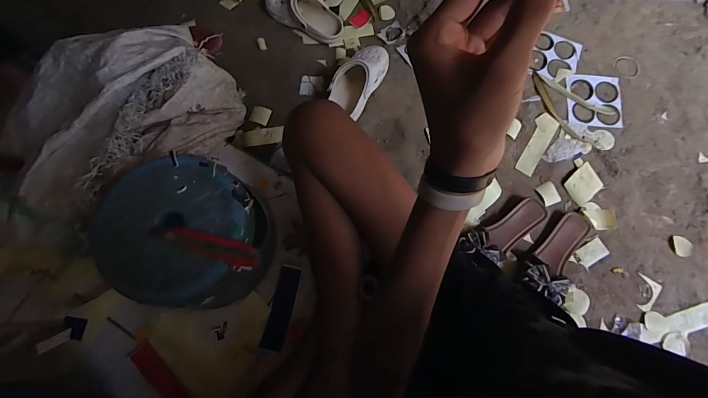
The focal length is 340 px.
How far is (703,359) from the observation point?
0.682 metres

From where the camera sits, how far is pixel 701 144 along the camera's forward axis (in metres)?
0.783

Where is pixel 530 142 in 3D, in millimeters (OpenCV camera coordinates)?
(424, -137, 807)

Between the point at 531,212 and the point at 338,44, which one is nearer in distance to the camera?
the point at 531,212

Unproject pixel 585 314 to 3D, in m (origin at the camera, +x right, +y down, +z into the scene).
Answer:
(0.487, 0.243, 0.704)

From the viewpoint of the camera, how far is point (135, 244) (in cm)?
50.7

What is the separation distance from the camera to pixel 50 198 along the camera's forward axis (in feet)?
1.976

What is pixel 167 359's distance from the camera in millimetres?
608

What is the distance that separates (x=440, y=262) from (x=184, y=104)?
2.043 ft

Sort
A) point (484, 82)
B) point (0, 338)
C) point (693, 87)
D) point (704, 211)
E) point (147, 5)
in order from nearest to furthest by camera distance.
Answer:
point (484, 82) < point (0, 338) < point (704, 211) < point (693, 87) < point (147, 5)

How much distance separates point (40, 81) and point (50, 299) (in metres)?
0.414

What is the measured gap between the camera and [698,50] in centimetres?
85.6

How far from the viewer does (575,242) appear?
72.7cm

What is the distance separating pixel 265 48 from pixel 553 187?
816mm

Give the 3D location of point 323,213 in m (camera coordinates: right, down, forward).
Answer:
(-0.048, 0.023, 0.532)

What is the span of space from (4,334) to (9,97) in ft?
1.513

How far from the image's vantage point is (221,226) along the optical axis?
0.505 m

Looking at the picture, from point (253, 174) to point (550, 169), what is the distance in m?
0.678

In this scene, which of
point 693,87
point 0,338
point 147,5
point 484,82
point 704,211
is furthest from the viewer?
point 147,5

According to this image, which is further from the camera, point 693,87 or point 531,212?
point 693,87

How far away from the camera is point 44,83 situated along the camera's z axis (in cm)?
62.6

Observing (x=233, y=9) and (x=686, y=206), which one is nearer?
(x=686, y=206)

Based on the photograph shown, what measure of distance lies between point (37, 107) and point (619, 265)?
1215 millimetres
